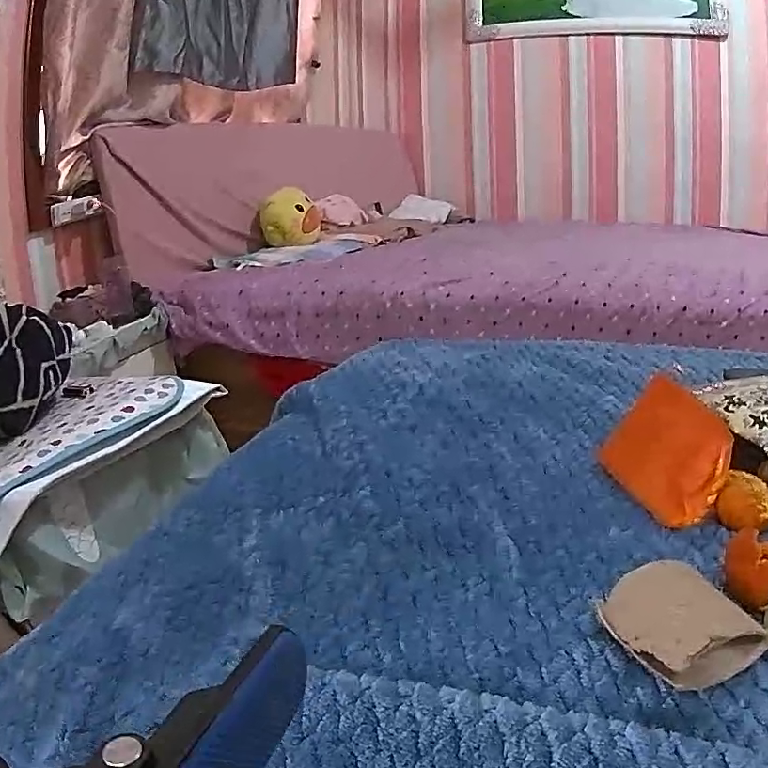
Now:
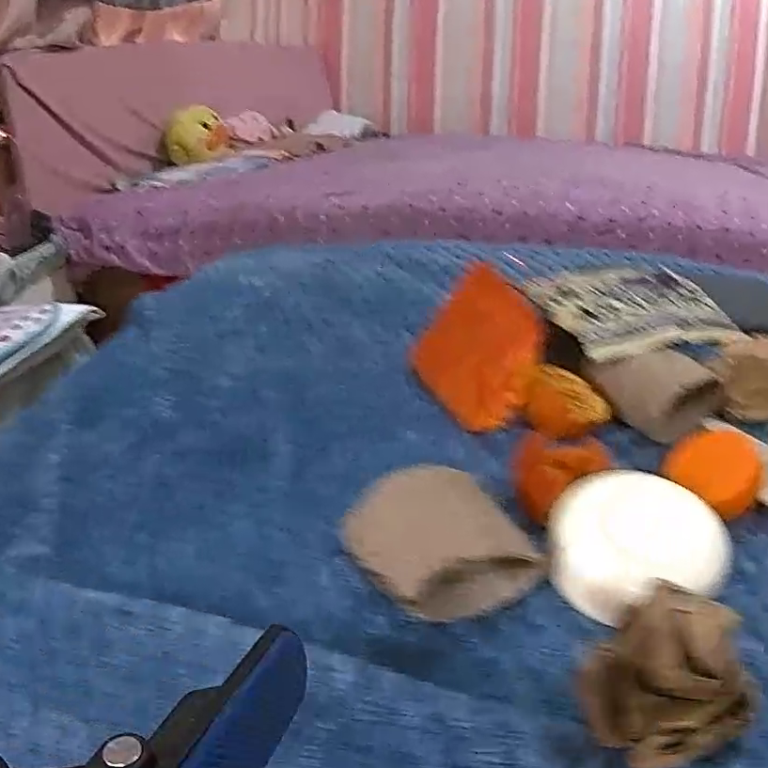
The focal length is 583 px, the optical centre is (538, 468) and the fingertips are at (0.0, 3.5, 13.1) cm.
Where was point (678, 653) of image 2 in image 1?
out of view
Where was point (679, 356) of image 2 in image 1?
out of view
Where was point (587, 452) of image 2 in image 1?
out of view
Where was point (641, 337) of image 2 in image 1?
out of view
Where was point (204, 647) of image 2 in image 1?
[493, 723]
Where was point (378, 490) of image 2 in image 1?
[618, 581]
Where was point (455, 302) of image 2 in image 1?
[635, 408]
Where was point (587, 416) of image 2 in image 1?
out of view
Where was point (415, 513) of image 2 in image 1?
[663, 601]
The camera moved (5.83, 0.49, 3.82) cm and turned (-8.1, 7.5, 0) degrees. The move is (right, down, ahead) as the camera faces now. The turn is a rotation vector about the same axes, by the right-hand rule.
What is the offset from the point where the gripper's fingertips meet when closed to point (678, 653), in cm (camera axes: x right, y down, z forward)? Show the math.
Match in image 1: out of view, so can't triangulate
Depth by eye ≈ 12.7 cm
Right of the camera ≈ 3.2 cm
Down from the camera ≈ 4.3 cm
From the fingertips = (right, down, depth) − fingertips = (3.2, 4.3, 12.7) − (0.0, 3.5, 13.1) = (3.2, 0.8, -0.4) cm
Is that point where the fingertips would close? maybe
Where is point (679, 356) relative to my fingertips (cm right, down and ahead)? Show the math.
Match in image 1: out of view, so can't triangulate
Depth by eye ≈ 26.3 cm
Right of the camera ≈ 6.5 cm
Down from the camera ≈ -5.2 cm
From the fingertips = (right, down, depth) − fingertips = (6.5, -5.2, 26.3) − (0.0, 3.5, 13.1) = (6.5, -8.7, 13.2) cm
Is that point where the fingertips would close? no
